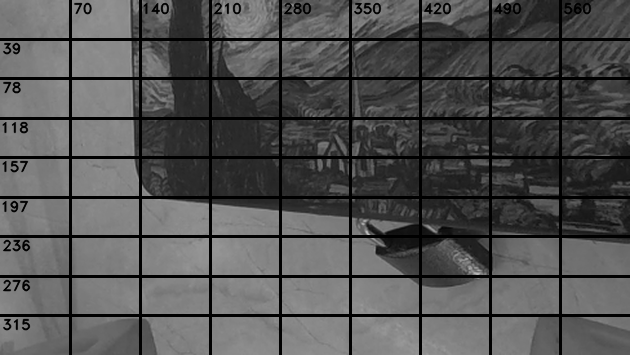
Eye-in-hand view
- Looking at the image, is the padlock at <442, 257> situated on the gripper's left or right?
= right
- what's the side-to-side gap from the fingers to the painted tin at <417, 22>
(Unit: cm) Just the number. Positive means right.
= 1.8
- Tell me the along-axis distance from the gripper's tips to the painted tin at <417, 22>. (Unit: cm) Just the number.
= 5.2
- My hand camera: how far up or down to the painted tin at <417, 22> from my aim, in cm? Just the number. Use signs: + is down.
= -4.8
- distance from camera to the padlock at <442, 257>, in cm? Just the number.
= 17.2
